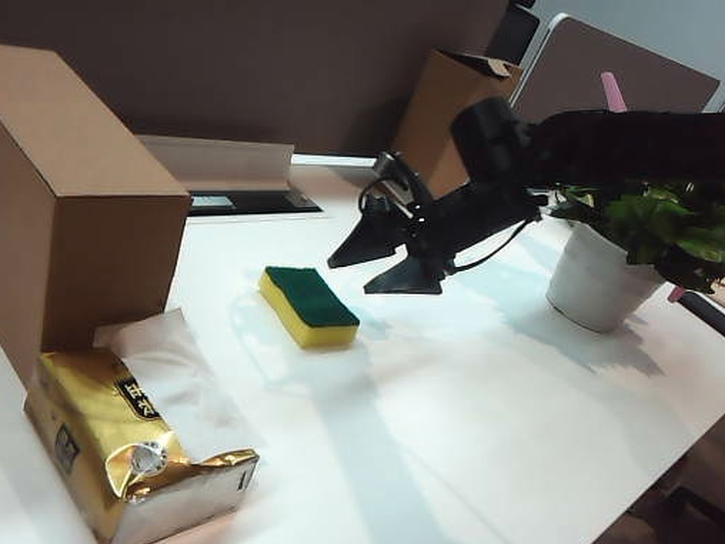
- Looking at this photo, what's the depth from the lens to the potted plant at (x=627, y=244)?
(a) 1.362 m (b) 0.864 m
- (b) 0.864 m
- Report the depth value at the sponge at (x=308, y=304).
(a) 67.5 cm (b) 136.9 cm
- (a) 67.5 cm
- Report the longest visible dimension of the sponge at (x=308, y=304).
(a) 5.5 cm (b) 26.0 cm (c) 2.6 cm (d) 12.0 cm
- (d) 12.0 cm
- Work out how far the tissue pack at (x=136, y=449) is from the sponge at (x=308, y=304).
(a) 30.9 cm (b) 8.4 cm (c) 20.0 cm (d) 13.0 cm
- (a) 30.9 cm
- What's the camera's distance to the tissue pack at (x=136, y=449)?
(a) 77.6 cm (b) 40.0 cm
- (b) 40.0 cm
